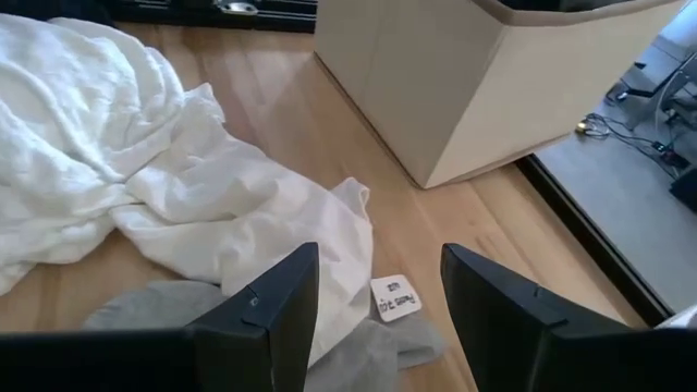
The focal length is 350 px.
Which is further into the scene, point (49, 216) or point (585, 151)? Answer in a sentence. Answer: That would be point (585, 151).
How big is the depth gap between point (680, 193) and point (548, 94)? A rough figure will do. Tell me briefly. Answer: Roughly 185cm farther from the camera.
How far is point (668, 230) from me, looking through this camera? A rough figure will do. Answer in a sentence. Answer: Its depth is about 196cm.
